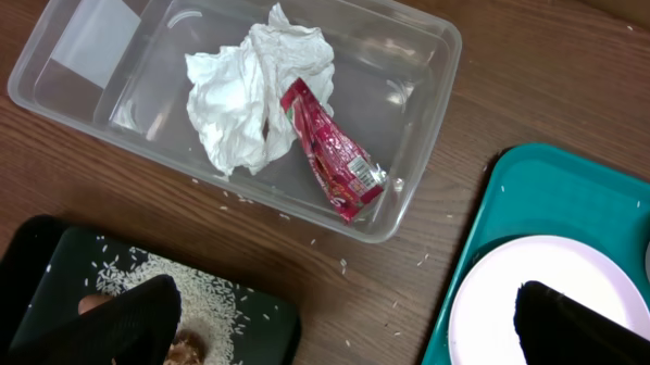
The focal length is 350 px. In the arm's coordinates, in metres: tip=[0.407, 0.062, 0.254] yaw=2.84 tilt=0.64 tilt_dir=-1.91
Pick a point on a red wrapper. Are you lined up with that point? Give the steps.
Red wrapper: at (349, 176)
Going straight down, the gripper lands at: (340, 253)
Gap right in the image: about 0.007 m
Gap up in the image: about 0.074 m
Image right, in the arm's axes = (cos(yaw), sin(yaw)) = (cos(2.84), sin(2.84)) = (-0.955, 0.297)
Image up, in the arm's axes = (-sin(yaw), cos(yaw)) = (-0.297, -0.955)
Move = gap right * image right + gap up * image up = 0.007 * (-0.955, 0.297) + 0.074 * (-0.297, -0.955) = (-0.029, -0.069) m
Target = tip + move = (0.407, 0.062) + (-0.029, -0.069) = (0.378, -0.007) m
Distance to move = sqrt((-0.029)^2 + (-0.069)^2) = 0.075 m
Lined up (within 0.02 m)? 0.075 >= 0.02, so no
